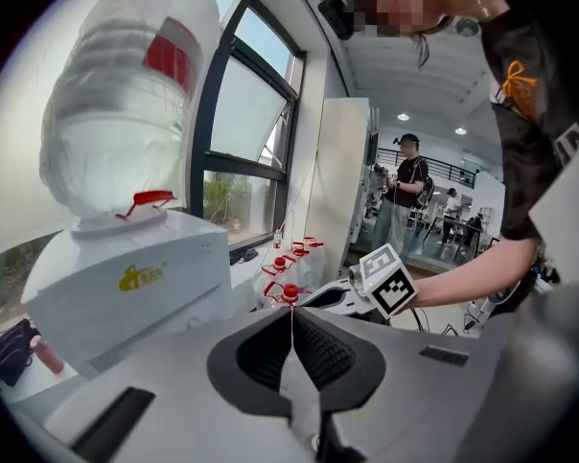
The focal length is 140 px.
Prompt: Can you tell how far pixel (242, 204) is from the camera? Tell me briefly.
Response: Roughly 1.24 m from the viewpoint.

Prompt: how far behind pixel (295, 219), depth-wise, is pixel (423, 256)? Tell me briefly.
Response: Roughly 0.53 m.

Prompt: Find the depth of pixel (334, 220). Tell me briefly.
Response: Looks like 1.31 m.

Prompt: As seen in the photo, which lies farther from the camera: pixel (212, 213) or pixel (353, 220)? Tell me briefly.
Response: Pixel (353, 220) sits farther back.

